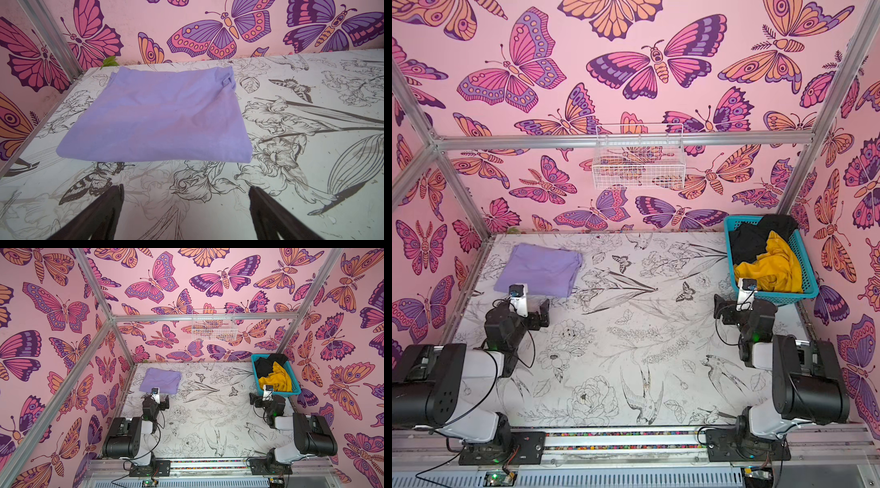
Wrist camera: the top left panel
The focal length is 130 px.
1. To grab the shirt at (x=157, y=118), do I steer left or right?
left
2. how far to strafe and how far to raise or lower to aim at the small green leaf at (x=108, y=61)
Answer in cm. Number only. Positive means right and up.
(-22.9, +4.7)
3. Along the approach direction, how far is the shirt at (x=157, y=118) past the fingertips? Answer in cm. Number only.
12.8
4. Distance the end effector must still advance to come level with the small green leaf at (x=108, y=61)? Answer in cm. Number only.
36.5
